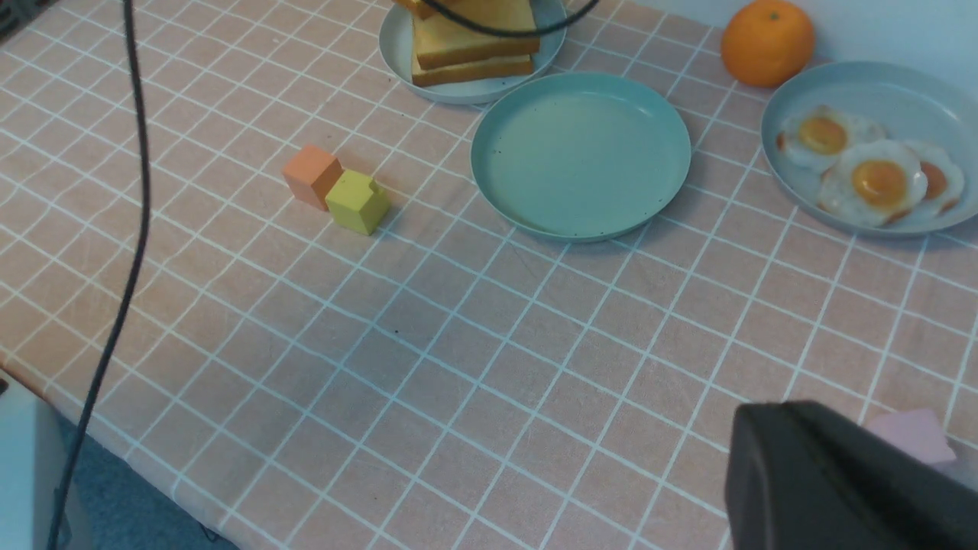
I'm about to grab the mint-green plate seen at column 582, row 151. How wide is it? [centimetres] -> 19.0 centimeters
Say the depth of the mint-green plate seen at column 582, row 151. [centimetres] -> 62.7 centimeters
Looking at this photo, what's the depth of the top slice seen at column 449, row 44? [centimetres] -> 65.8 centimeters
